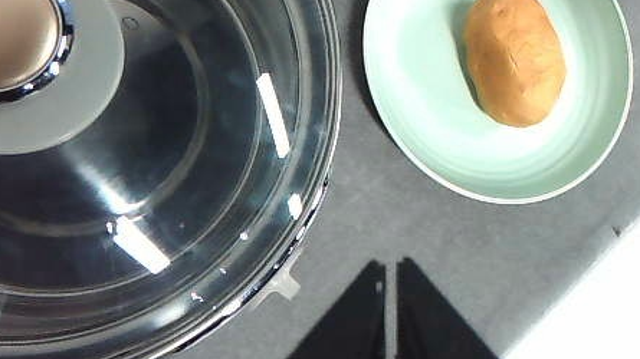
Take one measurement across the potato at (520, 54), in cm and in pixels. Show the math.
Actual span ≈ 6.1 cm
Opposite edges: (470, 70), (558, 43)
Apparent span = √((558 − 470)² + (70 − 43)²) = 92 px
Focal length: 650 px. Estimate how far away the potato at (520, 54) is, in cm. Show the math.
Depth = focal length × actual span / apparent span = 650 × 6.1 / 92 = 43.1 cm
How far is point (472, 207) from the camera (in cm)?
45.2
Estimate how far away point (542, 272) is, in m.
0.460
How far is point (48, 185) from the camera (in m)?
0.345
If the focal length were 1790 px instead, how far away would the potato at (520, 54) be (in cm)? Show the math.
Depth = focal length × actual span / apparent span = 1790 × 6.1 / 92 = 118.7 cm
